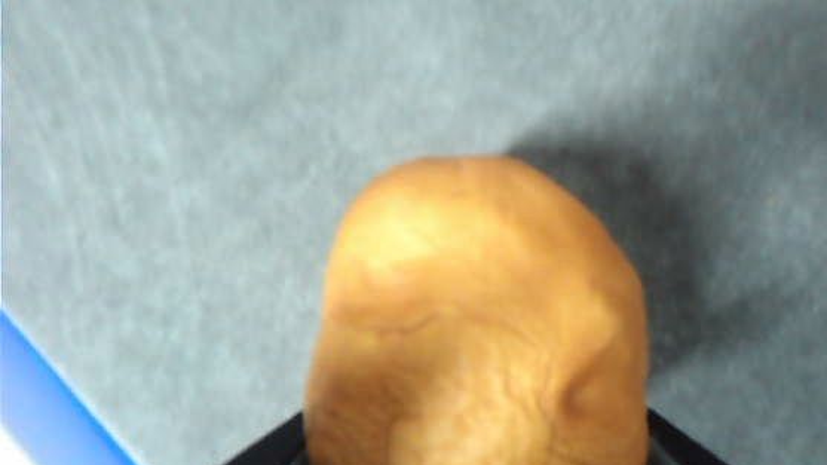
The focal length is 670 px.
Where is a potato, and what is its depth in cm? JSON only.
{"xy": [477, 409], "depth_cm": 8.5}
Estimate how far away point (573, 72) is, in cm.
13.1
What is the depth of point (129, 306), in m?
0.15
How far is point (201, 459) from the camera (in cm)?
16.0
